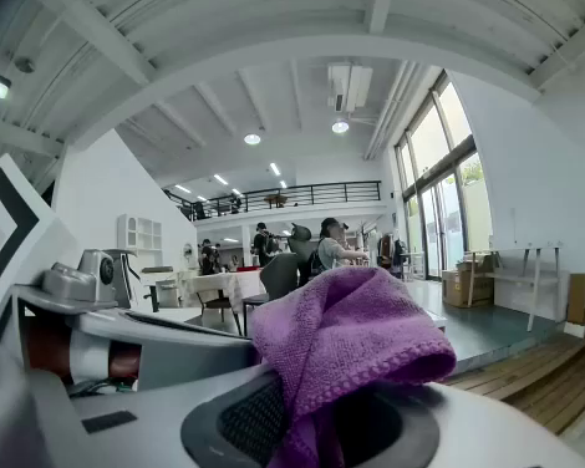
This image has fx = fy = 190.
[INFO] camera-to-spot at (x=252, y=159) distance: 7.2 m
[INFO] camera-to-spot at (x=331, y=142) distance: 6.8 m
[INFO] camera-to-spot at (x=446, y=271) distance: 2.1 m
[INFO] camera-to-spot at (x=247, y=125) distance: 6.5 m
